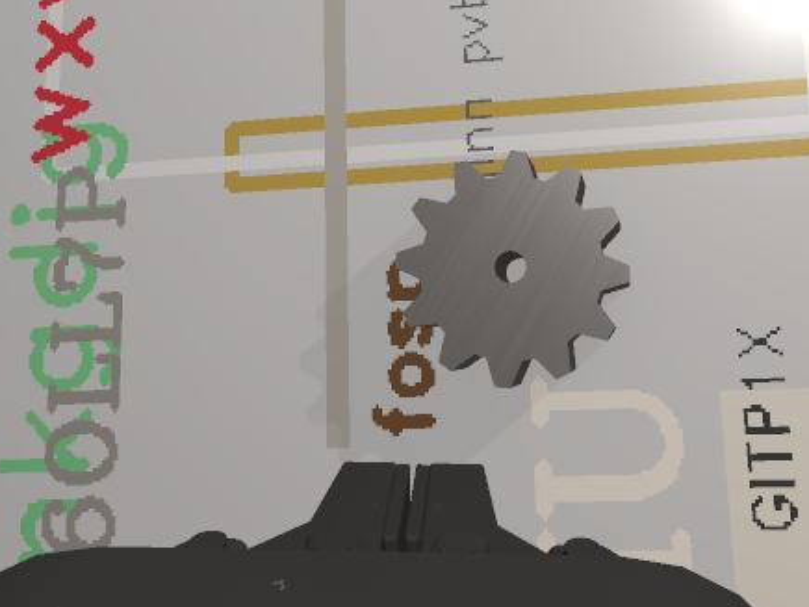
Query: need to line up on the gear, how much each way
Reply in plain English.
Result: 11 mm to the right and 24 mm up, roughly.
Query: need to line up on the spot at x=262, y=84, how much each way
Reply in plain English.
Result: 43 mm to the left and 56 mm up, roughly.
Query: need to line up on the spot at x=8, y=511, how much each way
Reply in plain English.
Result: 100 mm to the left and 41 mm down, roughly.
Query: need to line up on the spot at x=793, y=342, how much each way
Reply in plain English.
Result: 75 mm to the right and 4 mm up, roughly.
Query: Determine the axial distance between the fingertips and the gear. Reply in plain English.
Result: Looks like 55 mm.
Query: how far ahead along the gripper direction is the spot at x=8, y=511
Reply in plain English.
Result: Roughly 69 mm.
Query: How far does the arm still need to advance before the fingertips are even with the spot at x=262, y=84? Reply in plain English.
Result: Around 95 mm forward.
